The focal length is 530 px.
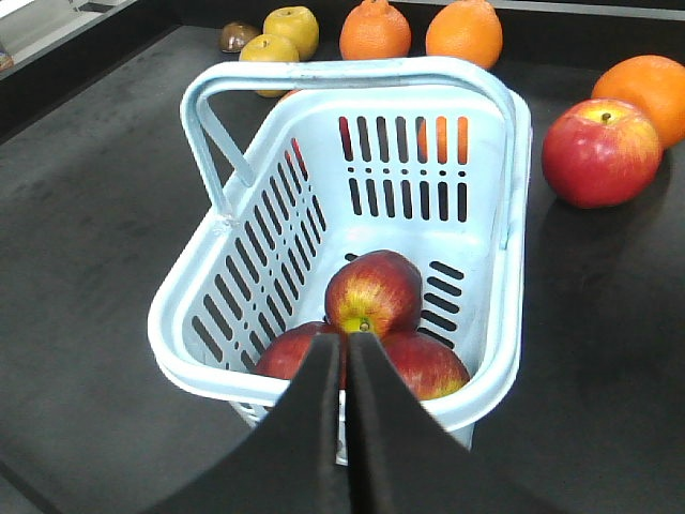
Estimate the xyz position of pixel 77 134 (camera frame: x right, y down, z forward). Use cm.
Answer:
(-39.2, -15.6, 75.4)

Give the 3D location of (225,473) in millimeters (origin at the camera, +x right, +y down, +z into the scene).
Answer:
(-15, 28, 65)

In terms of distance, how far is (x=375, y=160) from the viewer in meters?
0.46

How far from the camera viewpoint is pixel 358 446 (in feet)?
0.30

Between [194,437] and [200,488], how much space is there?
1.226ft

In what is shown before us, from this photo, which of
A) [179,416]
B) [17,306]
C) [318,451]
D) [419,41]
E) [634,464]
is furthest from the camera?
[419,41]

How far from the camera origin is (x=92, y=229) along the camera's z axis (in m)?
0.59

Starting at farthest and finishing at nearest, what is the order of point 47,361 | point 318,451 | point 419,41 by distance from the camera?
point 419,41 > point 47,361 > point 318,451

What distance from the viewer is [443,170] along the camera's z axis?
0.45 metres

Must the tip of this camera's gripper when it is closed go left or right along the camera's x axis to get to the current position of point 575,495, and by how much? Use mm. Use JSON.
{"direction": "right", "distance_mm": 139}

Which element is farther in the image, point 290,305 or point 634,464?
point 290,305

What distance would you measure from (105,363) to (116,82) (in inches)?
22.05

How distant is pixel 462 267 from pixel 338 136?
0.518ft

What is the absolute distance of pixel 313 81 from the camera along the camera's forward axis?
0.26 metres

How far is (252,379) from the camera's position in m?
0.26

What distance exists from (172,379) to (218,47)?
75.4 centimetres

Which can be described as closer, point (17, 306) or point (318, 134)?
point (318, 134)

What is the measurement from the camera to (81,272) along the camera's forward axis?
54.8 cm

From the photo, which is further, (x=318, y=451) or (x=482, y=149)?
(x=482, y=149)

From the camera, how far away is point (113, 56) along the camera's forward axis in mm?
895

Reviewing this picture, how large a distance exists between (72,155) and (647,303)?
0.70 metres

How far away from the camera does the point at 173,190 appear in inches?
24.62

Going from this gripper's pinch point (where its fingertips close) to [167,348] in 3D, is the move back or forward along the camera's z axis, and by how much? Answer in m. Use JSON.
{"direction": "forward", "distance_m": 0.158}

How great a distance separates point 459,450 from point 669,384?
14.64 inches

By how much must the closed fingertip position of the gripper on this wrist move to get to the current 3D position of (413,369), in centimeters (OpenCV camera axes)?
(3.8, 4.7, 20.0)

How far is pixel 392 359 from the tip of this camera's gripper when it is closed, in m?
0.21

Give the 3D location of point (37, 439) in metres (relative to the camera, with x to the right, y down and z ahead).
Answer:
(-0.249, 0.156, 0.419)
